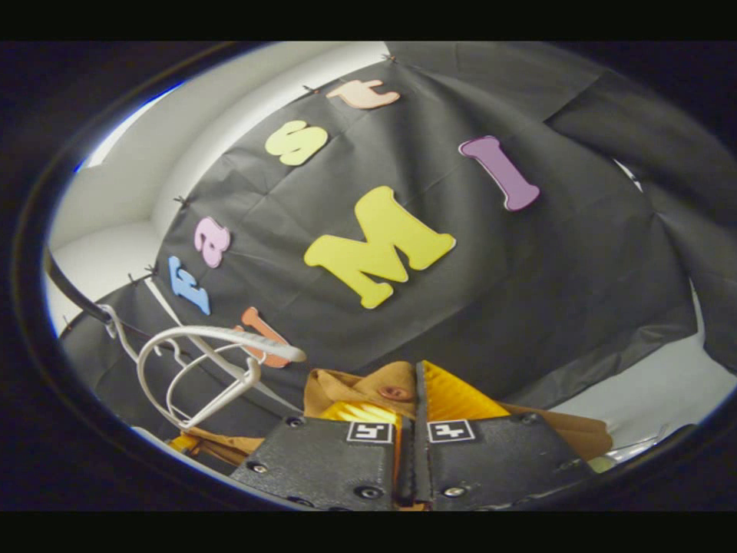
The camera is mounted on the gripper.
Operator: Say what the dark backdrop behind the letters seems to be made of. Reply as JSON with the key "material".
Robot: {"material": "fabric"}
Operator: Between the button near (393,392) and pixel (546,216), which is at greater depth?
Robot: pixel (546,216)
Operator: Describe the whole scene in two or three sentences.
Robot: A wide-angle view shows a black fabric backdrop decorated with large colourful letters. In front of it are a white hanger and a brown garment-like cloth with a yellow-orange inside. Dark gripper jaws with black-and-white square markers are at the bottom, close to the cloth.
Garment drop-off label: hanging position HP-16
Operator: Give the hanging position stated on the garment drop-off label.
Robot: HP-16
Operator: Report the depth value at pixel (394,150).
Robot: 0.495m
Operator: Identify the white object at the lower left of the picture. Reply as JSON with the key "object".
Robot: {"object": "clothes hanger"}
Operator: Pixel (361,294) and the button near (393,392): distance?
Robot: 0.601m
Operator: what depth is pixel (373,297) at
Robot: 0.697m
